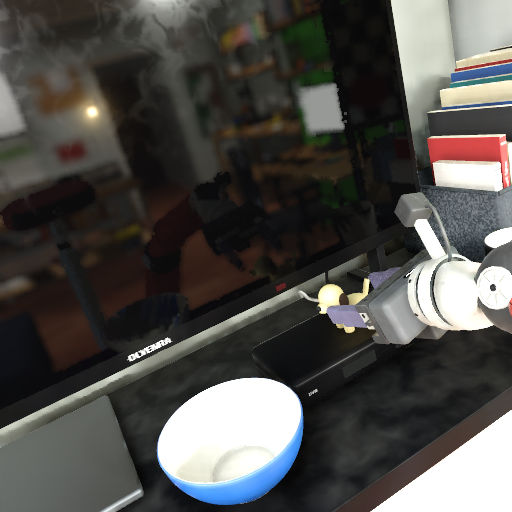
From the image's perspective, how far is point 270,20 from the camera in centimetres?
60.3

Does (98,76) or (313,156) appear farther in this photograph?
(313,156)

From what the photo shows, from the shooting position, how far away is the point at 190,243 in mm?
615

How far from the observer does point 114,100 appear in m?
0.54

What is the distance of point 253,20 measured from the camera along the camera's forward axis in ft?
1.95

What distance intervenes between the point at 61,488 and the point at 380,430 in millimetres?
363

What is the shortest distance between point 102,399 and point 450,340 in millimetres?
490

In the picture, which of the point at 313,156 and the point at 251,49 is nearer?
the point at 251,49

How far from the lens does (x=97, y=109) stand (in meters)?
0.54

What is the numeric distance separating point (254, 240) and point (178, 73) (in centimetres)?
23.1

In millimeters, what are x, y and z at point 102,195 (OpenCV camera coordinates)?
(-178, -70, 556)

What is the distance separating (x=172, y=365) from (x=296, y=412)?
0.31 meters

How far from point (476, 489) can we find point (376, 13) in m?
0.62

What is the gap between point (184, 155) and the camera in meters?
0.59

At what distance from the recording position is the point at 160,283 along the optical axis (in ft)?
2.00

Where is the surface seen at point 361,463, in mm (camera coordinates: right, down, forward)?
(105, 206, 478)

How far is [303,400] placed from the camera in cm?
56.2

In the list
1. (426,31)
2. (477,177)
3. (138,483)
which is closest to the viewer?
(138,483)

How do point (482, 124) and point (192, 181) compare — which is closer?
point (192, 181)

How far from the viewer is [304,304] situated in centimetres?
82.5

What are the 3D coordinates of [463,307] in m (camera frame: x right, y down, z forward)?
(0.167, 0.041, 0.387)

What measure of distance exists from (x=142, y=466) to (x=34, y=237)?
11.41 inches

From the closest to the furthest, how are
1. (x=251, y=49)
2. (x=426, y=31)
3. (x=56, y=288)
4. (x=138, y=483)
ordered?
(x=138, y=483), (x=56, y=288), (x=251, y=49), (x=426, y=31)
